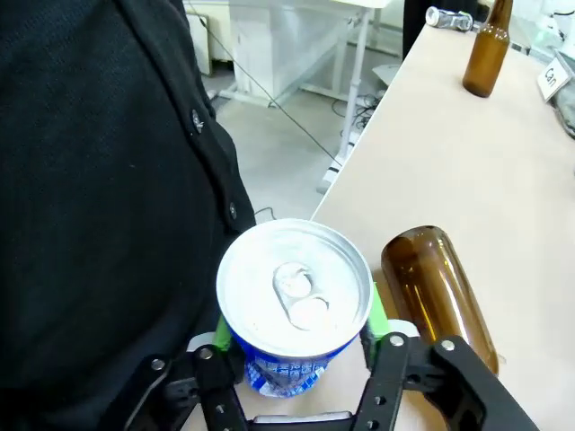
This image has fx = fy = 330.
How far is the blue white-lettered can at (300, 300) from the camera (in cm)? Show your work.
Real size: about 5.0 cm
Endpoints: (230, 327), (370, 274)
Size in the image = sqrt((370 - 230)^2 + (327 - 274)^2) = 150 px
Depth = focal length * real size / size in the image = 330 * 5.0 / 150 = 11.0 cm
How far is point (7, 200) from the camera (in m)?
0.098
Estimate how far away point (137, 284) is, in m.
0.176
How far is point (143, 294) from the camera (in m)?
0.183
